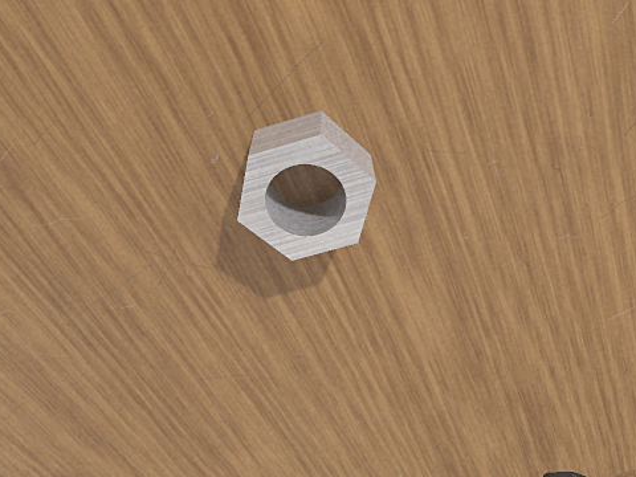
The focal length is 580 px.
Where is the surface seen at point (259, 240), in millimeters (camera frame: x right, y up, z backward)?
(-17, -1, -174)

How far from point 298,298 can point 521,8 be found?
0.342 ft

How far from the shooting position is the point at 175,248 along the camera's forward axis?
175mm

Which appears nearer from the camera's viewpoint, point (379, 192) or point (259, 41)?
point (259, 41)

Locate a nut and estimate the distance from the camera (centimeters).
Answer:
(298, 220), 15.9 centimeters

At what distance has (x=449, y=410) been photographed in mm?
213

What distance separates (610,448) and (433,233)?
12.9cm

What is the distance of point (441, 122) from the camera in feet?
0.506

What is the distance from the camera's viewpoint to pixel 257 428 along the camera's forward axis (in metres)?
0.217

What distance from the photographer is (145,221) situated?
0.559 feet

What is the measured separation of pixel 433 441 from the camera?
0.222 m

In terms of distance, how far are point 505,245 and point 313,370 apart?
7.8 cm

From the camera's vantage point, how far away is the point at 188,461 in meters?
0.226

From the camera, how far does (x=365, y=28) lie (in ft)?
0.465

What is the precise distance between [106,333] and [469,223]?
0.121m

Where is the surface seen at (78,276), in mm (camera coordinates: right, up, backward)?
(-73, -11, -180)

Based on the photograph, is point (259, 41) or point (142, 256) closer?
point (259, 41)
